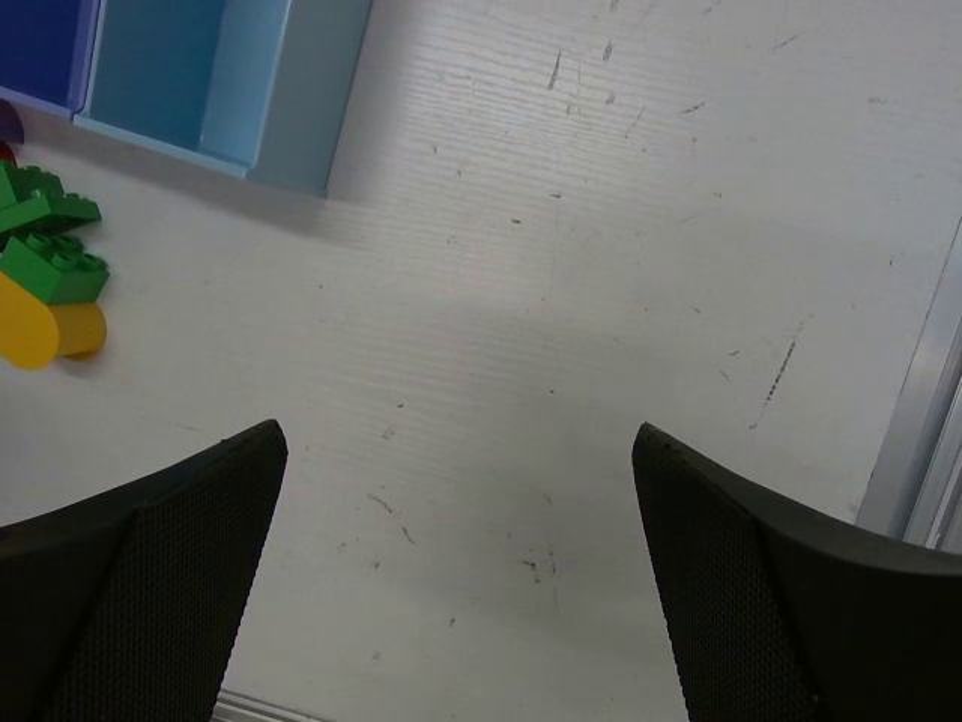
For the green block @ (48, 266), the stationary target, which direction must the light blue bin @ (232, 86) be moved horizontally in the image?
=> Left.
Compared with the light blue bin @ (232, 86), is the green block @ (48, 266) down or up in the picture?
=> Down.
